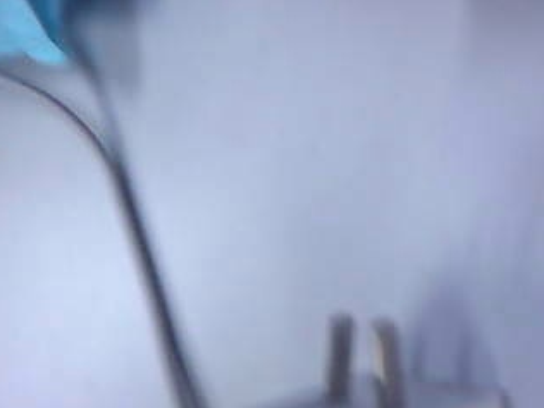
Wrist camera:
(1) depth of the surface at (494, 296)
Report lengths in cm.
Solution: 14.6 cm
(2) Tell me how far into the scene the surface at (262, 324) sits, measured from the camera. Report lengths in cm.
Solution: 19.1 cm
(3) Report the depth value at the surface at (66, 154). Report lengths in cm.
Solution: 24.6 cm
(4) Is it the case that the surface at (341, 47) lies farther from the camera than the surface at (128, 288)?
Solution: No
